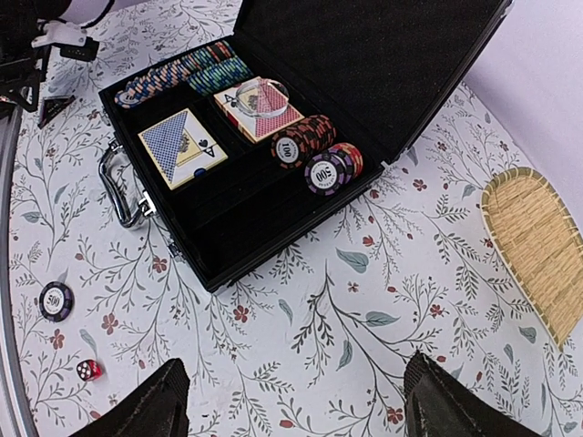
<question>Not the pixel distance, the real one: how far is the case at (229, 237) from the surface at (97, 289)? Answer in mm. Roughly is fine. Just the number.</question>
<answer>140</answer>
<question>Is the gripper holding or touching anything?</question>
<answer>No, nothing</answer>
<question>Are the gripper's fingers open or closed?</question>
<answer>Open</answer>
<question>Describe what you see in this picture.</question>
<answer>An open black case with poker chips and playing cards sits on a floral-patterned surface, with a loose chip and a red die to its left and a woven tan object to its right.</answer>
